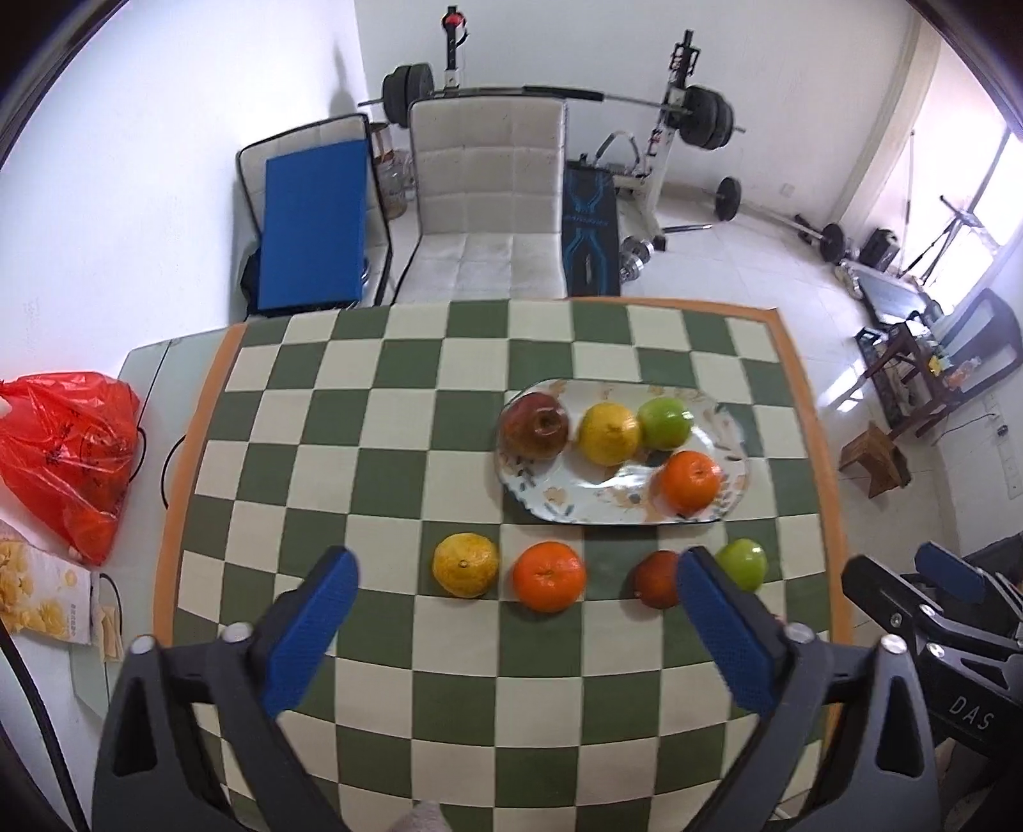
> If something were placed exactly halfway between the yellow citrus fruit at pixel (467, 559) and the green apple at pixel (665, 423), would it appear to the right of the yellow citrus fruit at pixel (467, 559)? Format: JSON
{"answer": "yes"}
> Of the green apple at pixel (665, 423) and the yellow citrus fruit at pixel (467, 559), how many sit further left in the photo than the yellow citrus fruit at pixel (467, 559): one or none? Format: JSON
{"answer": "none"}
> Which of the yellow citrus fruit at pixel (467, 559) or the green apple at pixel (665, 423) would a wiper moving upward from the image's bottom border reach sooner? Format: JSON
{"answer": "the yellow citrus fruit"}
